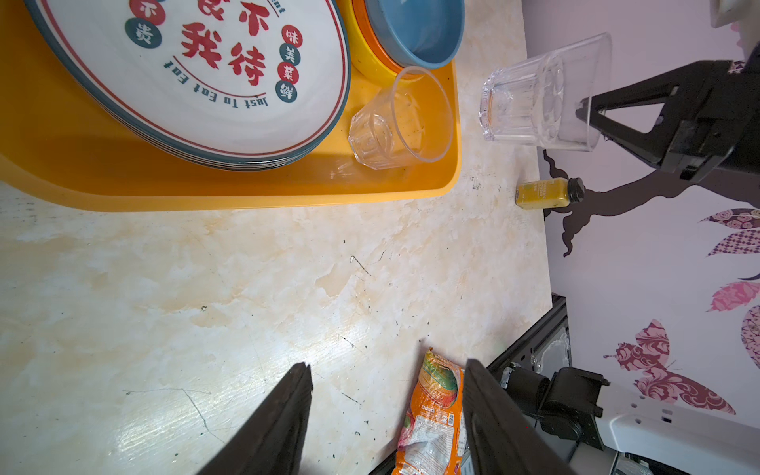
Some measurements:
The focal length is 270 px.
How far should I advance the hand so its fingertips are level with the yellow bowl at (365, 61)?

About 245mm

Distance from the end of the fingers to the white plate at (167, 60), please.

About 238mm

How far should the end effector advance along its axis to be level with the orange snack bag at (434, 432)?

About 126mm

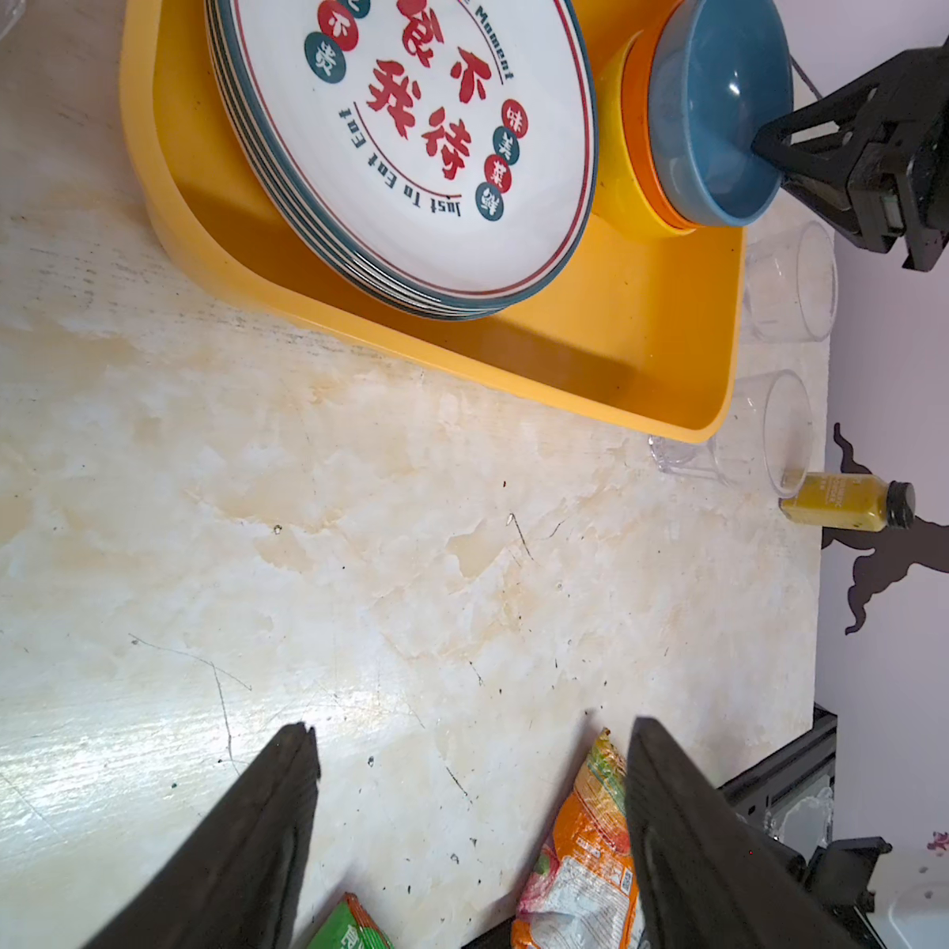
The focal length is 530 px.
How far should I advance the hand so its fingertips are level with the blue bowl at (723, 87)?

About 319mm

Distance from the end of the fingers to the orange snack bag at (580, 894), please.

About 326mm

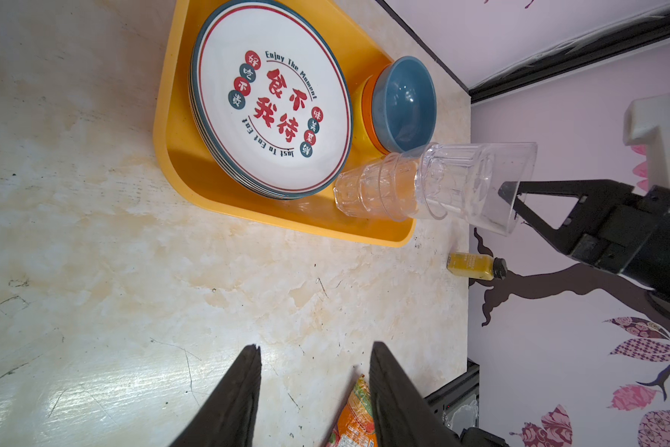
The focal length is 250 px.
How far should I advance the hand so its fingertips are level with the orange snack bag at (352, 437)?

About 124mm

